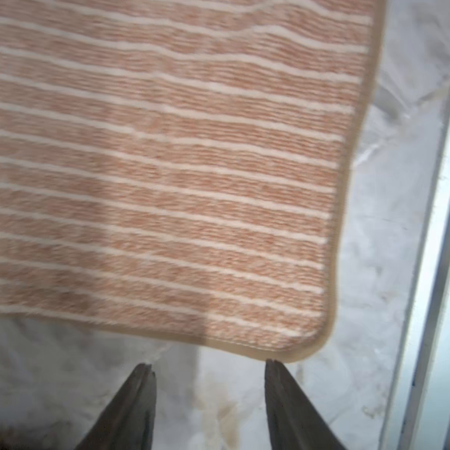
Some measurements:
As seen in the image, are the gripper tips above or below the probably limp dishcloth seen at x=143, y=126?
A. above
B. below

B

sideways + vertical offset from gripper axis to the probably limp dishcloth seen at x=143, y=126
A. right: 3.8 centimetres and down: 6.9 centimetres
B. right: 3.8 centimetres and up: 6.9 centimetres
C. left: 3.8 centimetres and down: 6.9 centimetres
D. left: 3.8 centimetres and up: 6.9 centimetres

D

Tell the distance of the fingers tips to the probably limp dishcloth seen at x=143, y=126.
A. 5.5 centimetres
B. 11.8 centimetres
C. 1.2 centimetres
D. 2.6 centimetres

B

